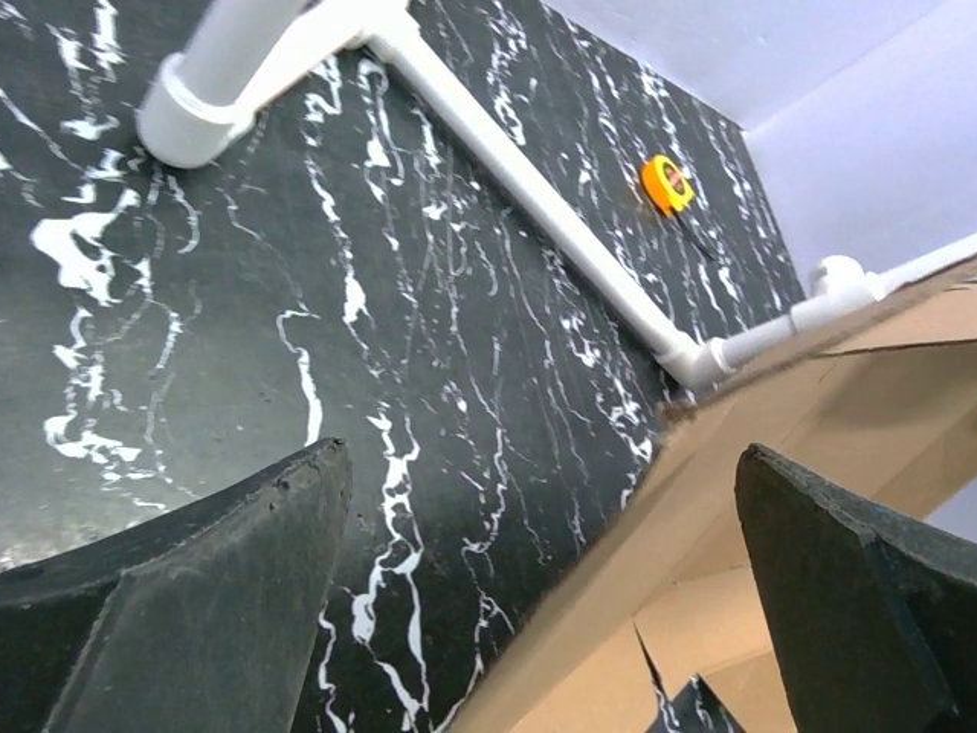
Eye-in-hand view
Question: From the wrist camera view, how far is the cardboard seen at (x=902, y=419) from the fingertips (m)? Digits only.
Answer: 0.34

